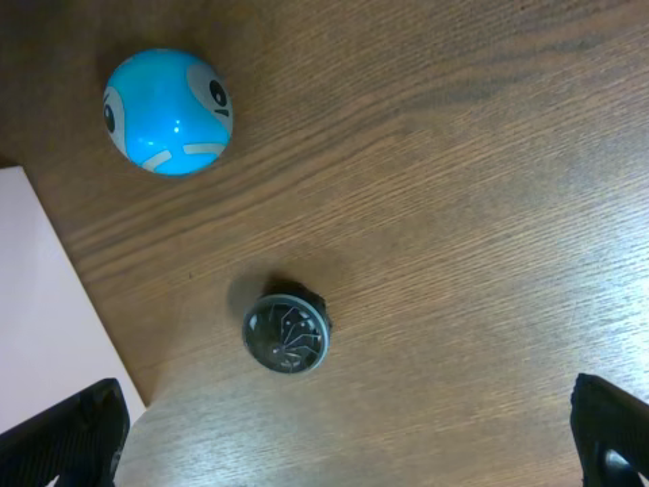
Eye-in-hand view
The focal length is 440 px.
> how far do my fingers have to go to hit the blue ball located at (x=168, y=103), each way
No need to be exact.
Estimate: 0.08 m to the left, 0.05 m up and 0.13 m forward.
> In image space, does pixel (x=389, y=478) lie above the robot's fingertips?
No.
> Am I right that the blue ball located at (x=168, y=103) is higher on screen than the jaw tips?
Yes.
